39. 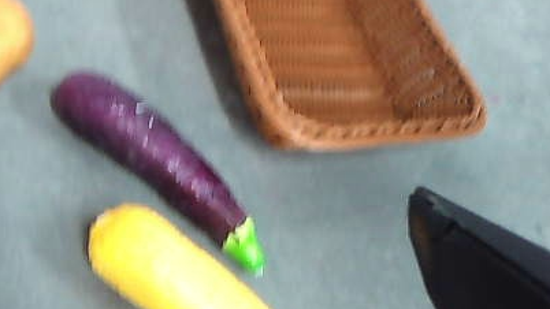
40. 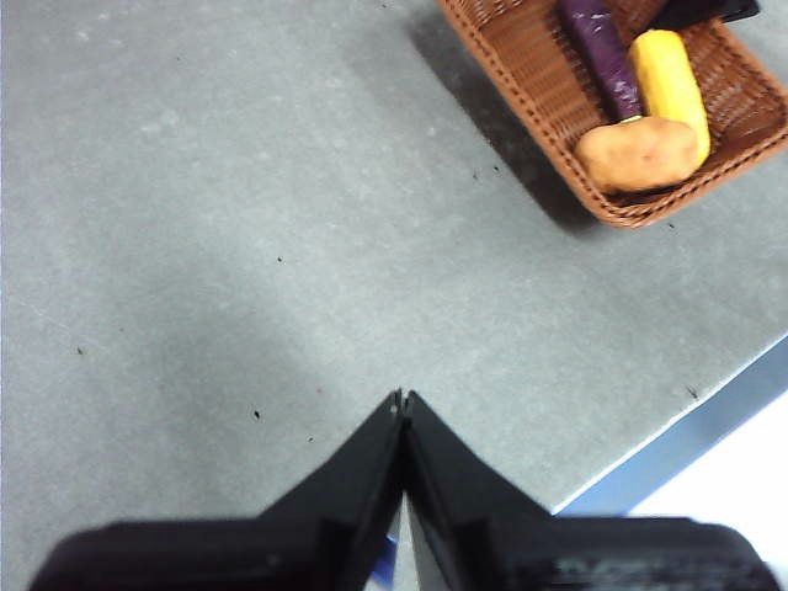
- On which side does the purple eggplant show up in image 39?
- Left
